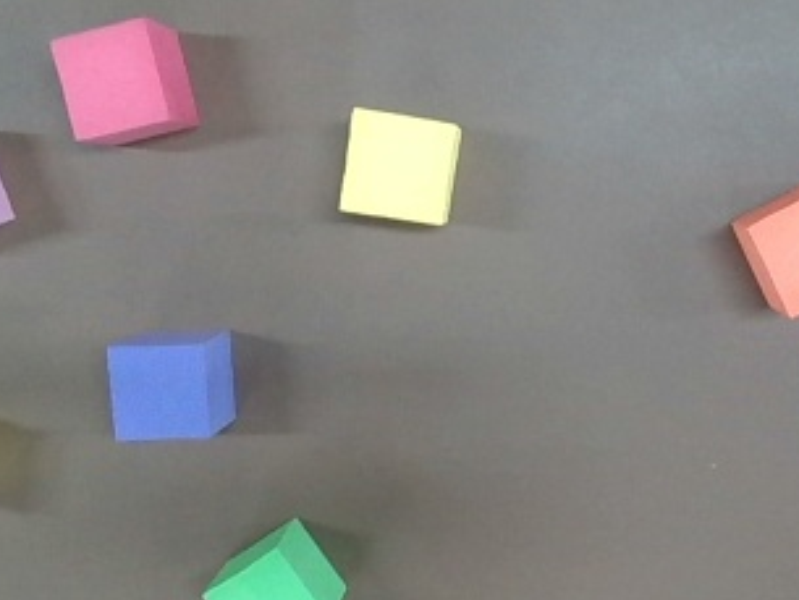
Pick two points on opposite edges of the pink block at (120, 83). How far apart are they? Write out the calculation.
Physical size ≈ 7.1 cm
Endpoints: (66, 97), (185, 67)
Size in pixels = √((185 - 66)² + (97 - 67)²) = 123 px
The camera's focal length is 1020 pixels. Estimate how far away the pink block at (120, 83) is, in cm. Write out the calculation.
Distance = focal length · physical size / size in pixels = 1020 · 7.1 / 123 = 58.9 cm
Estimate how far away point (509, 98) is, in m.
0.643
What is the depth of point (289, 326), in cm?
67.0
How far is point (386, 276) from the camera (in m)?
0.664
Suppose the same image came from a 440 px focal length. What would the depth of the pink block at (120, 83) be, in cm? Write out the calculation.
Distance = focal length · physical size / size in pixels = 440 · 7.1 / 123 = 25.4 cm
